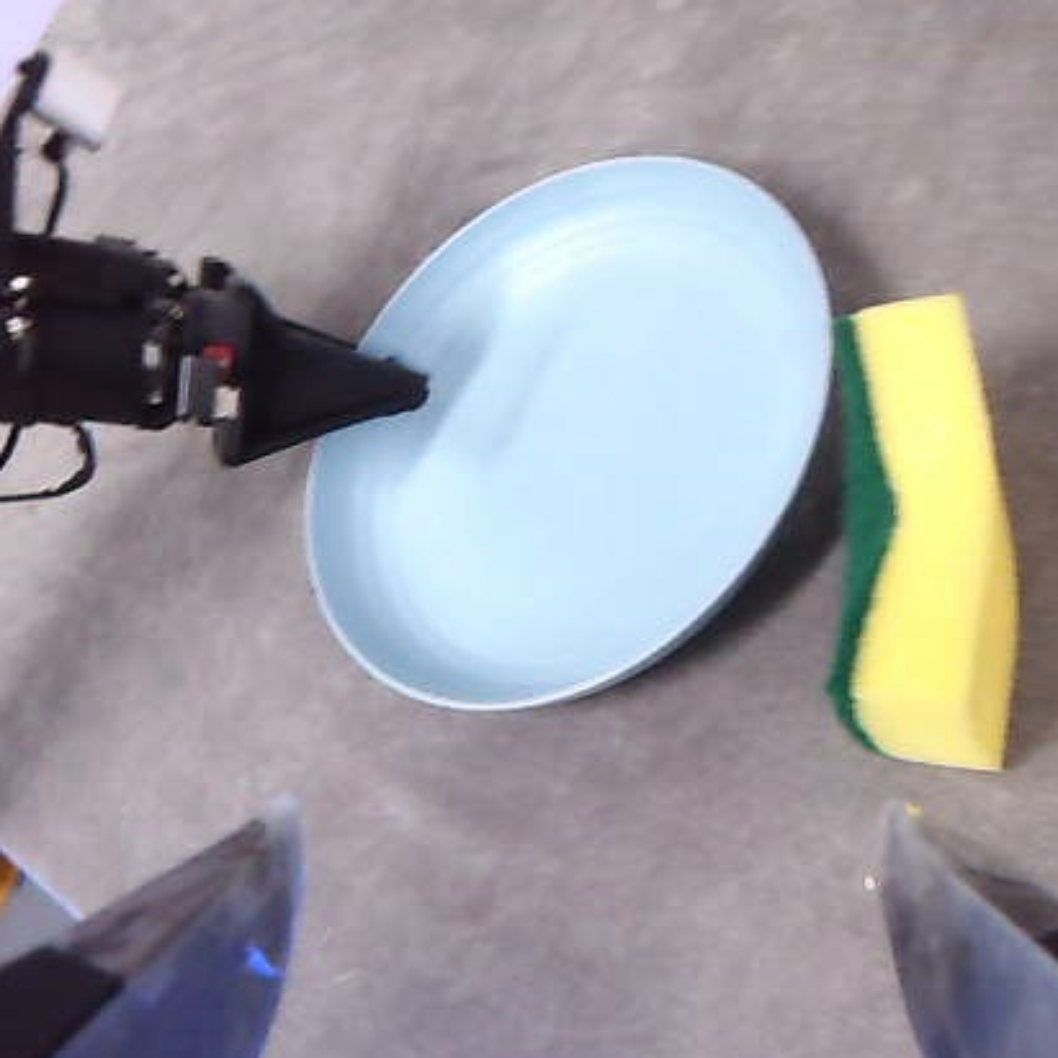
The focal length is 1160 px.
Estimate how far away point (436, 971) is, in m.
0.358
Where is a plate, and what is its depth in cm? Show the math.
Position in the image: (518, 539)
Endpoints: (427, 702), (710, 165)
Size in the image = sqrt((710 - 427)^2 + (702 - 165)^2) = 607 px
Actual size: about 19.8 cm
Distance = focal length * actual size / size in the image = 1160 * 19.8 / 607 = 37.8 cm
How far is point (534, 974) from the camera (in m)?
0.341
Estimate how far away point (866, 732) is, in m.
0.270
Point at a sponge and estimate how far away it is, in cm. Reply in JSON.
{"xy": [920, 683], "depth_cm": 24.6}
